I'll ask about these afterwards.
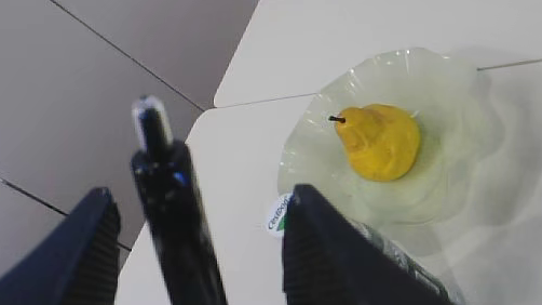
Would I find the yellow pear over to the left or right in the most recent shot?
right
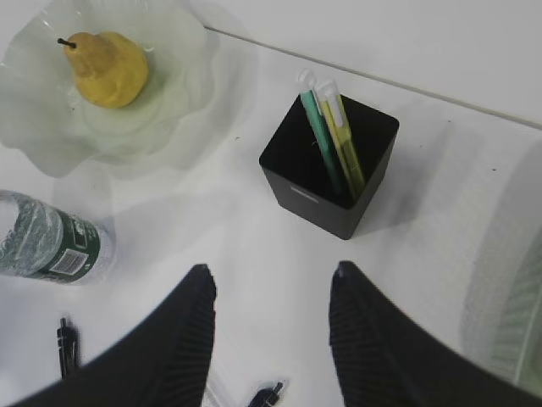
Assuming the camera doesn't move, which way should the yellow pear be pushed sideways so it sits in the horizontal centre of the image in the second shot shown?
right
